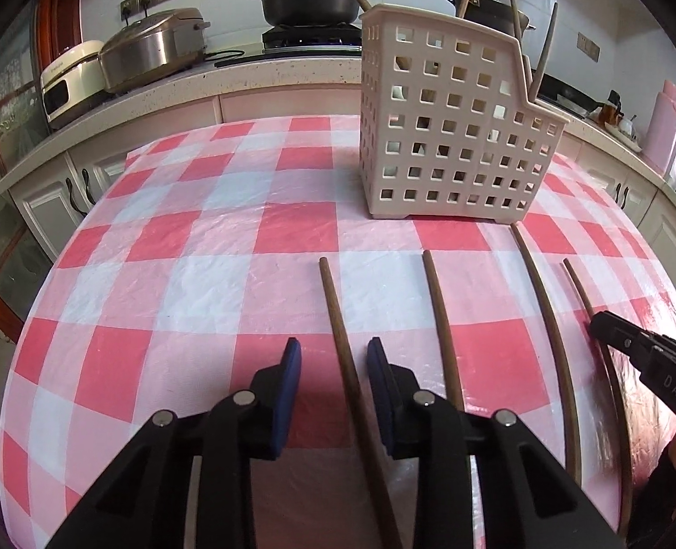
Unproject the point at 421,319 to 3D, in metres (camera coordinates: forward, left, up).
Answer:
(0.144, -0.046, -0.024)

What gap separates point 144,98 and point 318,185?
35.6 cm

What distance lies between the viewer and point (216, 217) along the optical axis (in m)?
0.202

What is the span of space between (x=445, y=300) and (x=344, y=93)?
34.6 centimetres

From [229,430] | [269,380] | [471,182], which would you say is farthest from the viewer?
[471,182]

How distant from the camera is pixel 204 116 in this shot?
35.2cm

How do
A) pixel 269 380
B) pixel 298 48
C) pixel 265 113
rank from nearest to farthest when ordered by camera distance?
pixel 269 380 → pixel 265 113 → pixel 298 48

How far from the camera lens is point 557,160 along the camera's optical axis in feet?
1.175

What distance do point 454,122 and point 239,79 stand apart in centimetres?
32.3

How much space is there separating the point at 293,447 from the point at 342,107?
42.2 centimetres

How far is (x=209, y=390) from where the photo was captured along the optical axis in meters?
0.115

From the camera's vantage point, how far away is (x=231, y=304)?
0.487 ft

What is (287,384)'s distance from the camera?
89 mm

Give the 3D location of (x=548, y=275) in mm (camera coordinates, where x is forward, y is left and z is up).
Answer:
(168, -162, 0)

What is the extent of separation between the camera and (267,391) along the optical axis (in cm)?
8.1

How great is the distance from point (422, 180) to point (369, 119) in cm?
5.6

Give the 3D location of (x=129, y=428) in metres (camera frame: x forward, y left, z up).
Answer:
(0.095, 0.108, -0.079)

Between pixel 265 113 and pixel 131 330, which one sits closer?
pixel 131 330

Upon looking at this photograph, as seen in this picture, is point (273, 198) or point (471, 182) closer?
point (471, 182)

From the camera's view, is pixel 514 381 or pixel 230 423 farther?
pixel 514 381

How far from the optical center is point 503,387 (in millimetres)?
116

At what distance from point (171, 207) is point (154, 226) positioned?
0.027m

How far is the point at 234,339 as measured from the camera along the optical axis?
0.441 ft
